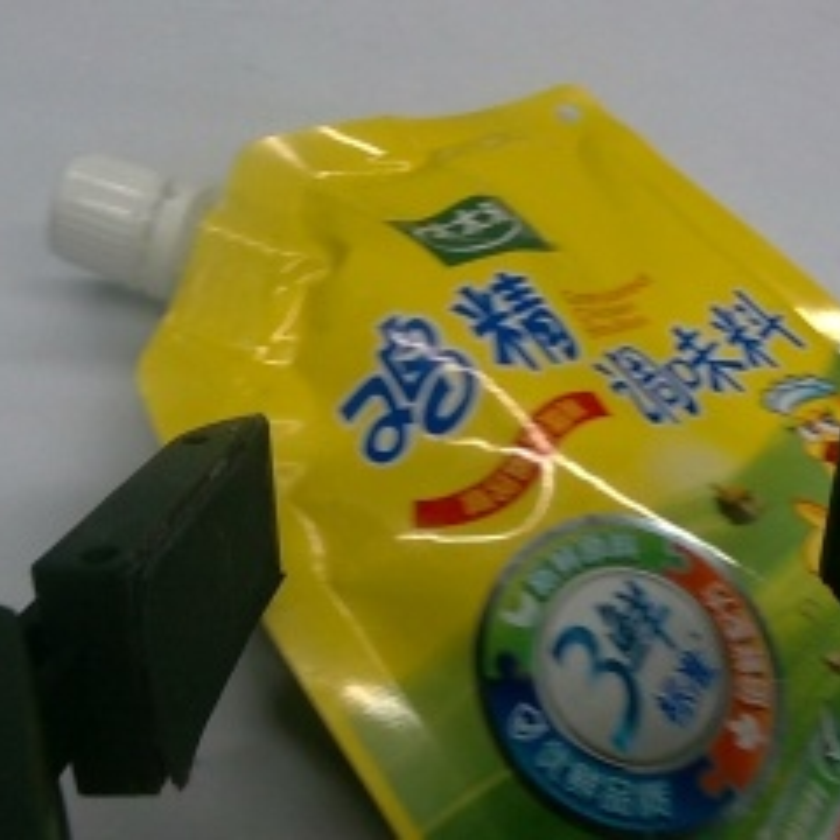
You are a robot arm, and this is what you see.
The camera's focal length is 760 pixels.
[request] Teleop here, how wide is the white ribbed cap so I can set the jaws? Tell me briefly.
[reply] Roughly 2.2 cm.
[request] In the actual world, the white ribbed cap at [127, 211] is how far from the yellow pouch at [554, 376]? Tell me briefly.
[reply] About 7.7 cm apart.
